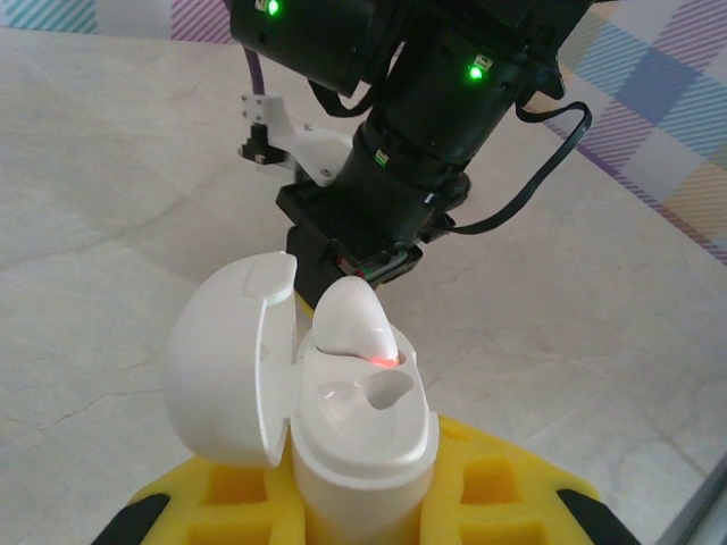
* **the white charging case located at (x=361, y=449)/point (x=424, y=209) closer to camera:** The white charging case located at (x=361, y=449)
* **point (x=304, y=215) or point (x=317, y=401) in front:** Point (x=317, y=401)
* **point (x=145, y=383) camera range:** 26.2 cm
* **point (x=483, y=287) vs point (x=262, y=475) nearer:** Point (x=262, y=475)
